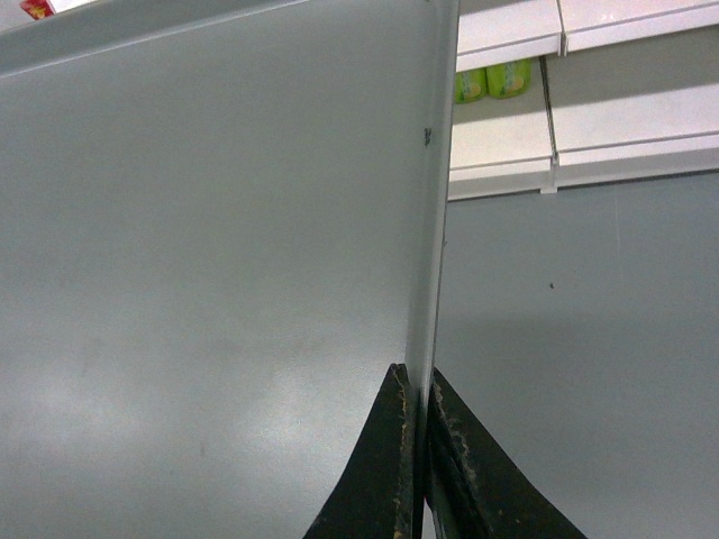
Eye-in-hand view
Is the point at (317, 434) more than 30cm from where the picture was taken?
no
Estimate the distance between the camera and the point at (329, 512). In centimeters, please.
6.1cm
Of the two, the point at (27, 272) and the point at (203, 258), which one is farther back?
the point at (27, 272)
Which of these is closer to the viewer: the point at (326, 404) or the point at (560, 26)?
the point at (326, 404)
